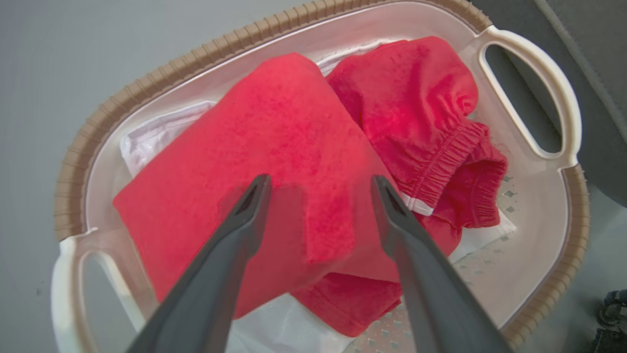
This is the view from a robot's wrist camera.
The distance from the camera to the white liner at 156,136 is 144 mm.
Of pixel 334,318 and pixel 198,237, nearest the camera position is pixel 198,237.
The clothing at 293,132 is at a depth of 108 mm.
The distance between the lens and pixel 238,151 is 107 mm.
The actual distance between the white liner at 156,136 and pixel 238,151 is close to 72 mm.
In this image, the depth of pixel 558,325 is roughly 324 mm.
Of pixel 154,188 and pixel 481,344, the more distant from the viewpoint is pixel 154,188.
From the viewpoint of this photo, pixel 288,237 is 106 mm away.
